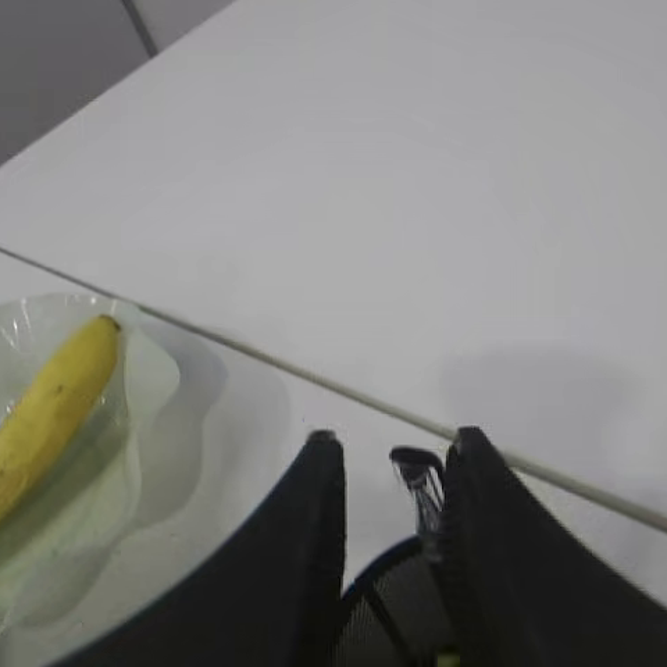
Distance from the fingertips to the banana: two hundred ninety-seven millimetres.
